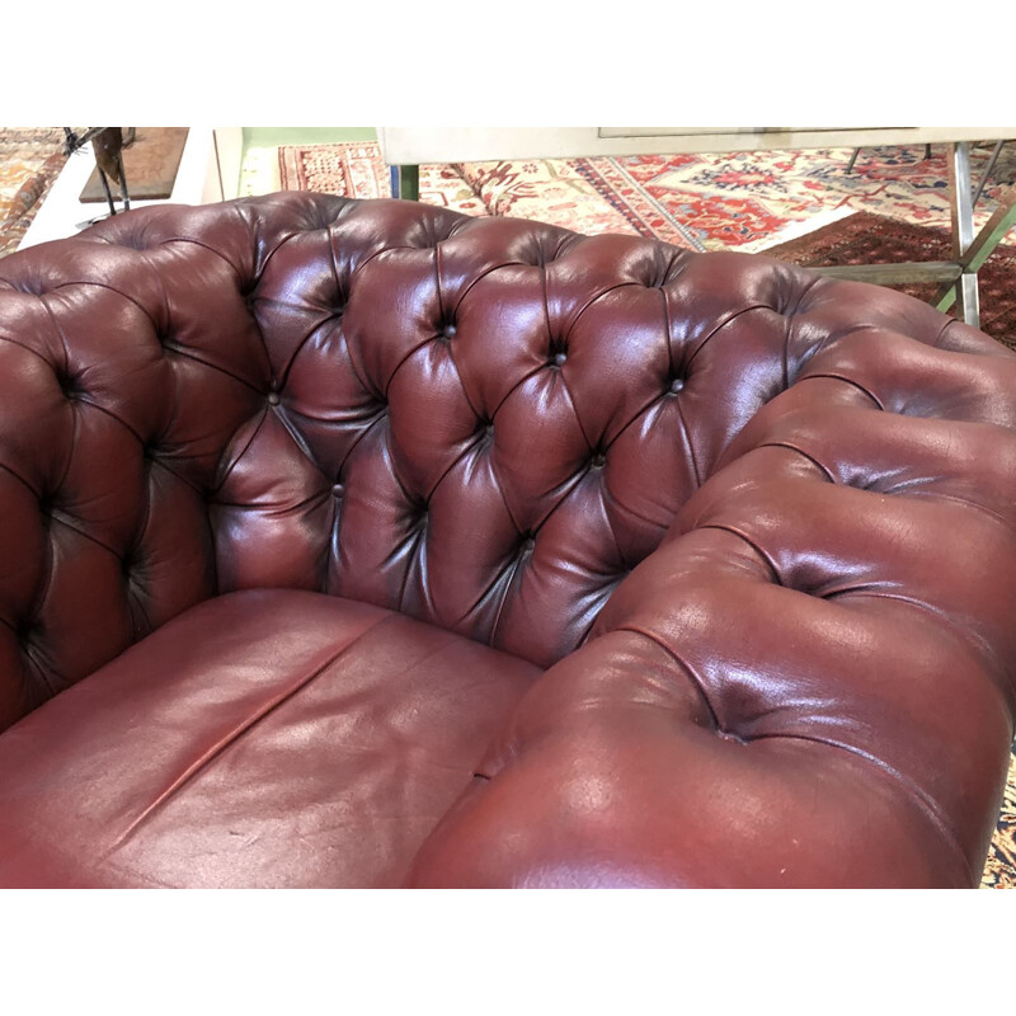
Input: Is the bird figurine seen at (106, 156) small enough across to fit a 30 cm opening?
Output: Yes
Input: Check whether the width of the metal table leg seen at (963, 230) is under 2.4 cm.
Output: No
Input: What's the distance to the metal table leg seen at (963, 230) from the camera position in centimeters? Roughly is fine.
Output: 352 cm.
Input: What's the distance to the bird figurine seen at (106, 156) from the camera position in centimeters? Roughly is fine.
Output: I'd estimate 308 cm.
